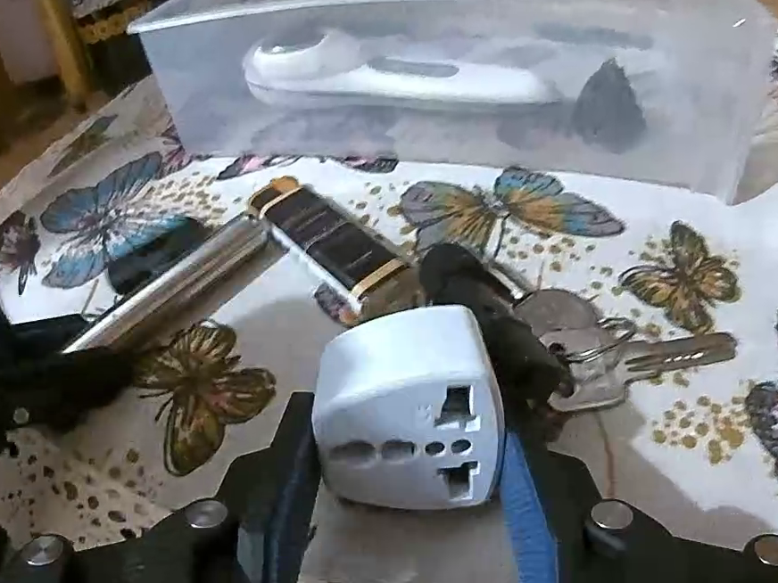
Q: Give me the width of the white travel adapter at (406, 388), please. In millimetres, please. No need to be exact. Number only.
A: 36
